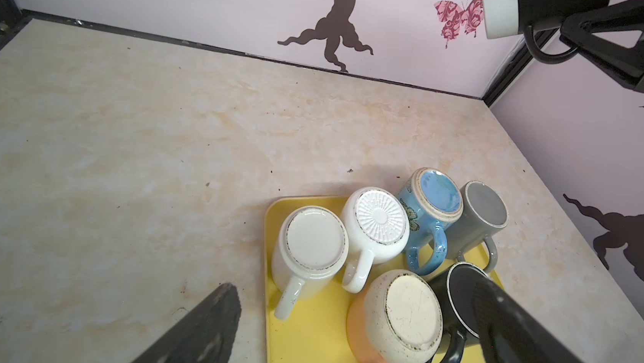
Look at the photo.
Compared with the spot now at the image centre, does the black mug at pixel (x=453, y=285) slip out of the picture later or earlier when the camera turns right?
Later.
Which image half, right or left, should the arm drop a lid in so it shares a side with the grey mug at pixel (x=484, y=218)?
Right.
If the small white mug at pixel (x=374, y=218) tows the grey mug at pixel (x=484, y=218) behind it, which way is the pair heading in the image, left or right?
Left.
